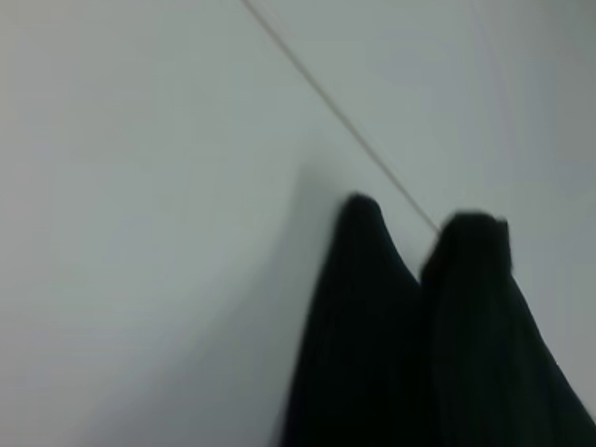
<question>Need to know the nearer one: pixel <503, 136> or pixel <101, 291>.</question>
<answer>I'd say pixel <101, 291>.</answer>
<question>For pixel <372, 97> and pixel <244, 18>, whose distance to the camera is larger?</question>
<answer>Looks like pixel <372, 97>.</answer>
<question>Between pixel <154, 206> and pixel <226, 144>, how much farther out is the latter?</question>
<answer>Estimated 4.1 centimeters.</answer>
